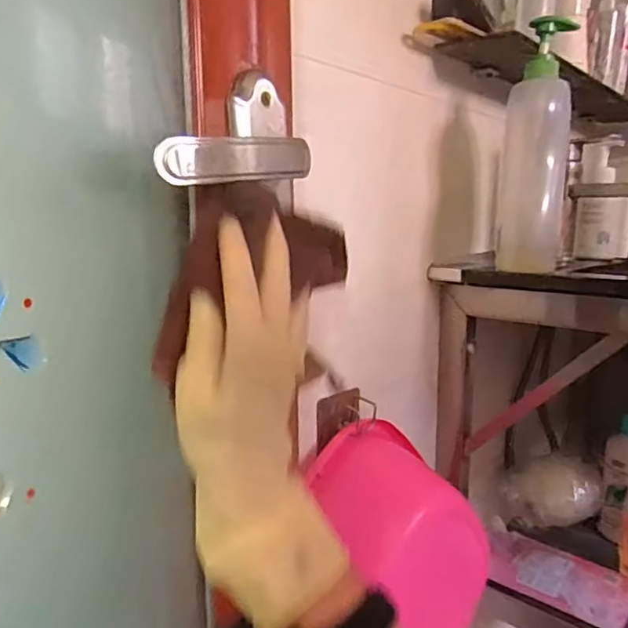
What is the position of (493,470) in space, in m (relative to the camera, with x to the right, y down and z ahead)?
(0.271, 0.235, 0.838)

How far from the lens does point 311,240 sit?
33.3 cm

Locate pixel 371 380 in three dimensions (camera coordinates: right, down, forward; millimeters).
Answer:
(63, 74, 618)

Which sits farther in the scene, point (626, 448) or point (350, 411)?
point (626, 448)

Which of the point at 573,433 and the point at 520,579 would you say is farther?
the point at 573,433

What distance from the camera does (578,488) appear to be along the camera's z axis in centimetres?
79.4

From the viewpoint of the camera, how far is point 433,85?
25.70 inches

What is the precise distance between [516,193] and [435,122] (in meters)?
0.13

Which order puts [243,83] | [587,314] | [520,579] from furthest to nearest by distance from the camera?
[587,314]
[520,579]
[243,83]

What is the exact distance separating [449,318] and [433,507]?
265 mm

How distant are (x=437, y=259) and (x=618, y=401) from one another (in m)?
0.39

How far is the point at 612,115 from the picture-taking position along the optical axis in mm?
918

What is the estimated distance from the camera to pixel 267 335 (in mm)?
308

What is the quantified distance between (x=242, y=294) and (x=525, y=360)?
654 mm

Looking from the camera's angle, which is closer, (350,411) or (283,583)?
(283,583)

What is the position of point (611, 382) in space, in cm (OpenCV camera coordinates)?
(47.3, 11.0, 88.3)

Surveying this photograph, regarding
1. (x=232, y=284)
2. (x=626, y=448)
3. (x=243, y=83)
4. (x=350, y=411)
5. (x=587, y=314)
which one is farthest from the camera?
(x=587, y=314)

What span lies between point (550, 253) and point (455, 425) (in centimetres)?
24.4

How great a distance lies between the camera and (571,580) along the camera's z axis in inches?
26.19

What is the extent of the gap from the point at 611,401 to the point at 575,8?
570 millimetres

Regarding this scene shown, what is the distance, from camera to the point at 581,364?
0.60 meters

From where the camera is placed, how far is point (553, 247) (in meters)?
0.61

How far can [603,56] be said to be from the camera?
2.900 feet
